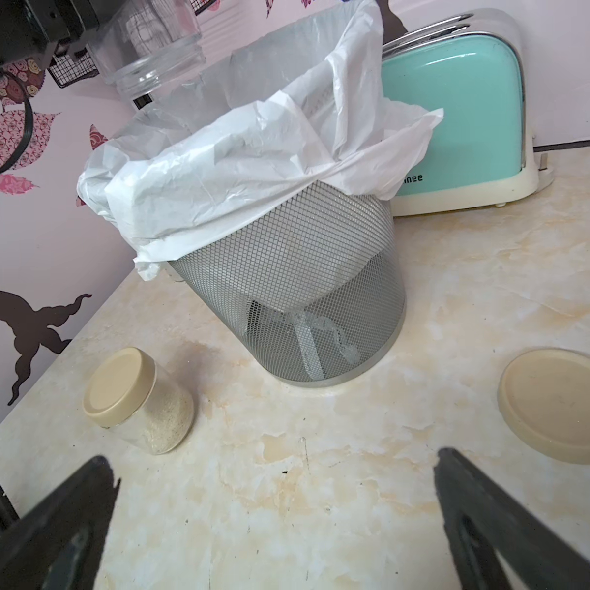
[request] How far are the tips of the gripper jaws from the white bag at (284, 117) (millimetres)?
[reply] 159 mm.
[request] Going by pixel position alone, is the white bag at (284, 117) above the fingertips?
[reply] Yes.
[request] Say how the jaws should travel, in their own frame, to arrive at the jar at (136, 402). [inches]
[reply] Left by 6.0 in, down by 7.1 in, forward by 8.0 in.
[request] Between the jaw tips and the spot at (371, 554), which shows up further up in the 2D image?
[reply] The jaw tips.
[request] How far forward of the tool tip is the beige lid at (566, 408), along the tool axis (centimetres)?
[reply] 13.5 cm.
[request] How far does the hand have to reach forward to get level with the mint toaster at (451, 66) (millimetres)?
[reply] 357 mm.
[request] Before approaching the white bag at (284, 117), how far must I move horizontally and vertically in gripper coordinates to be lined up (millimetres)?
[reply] Right by 4 mm, up by 83 mm.
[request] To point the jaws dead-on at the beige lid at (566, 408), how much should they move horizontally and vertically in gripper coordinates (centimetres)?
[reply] Right by 23.4 cm, down by 11.5 cm.
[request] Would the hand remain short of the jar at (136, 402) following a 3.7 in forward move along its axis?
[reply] Yes.
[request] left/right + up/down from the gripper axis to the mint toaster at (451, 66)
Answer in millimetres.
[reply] Right by 189 mm, up by 125 mm.
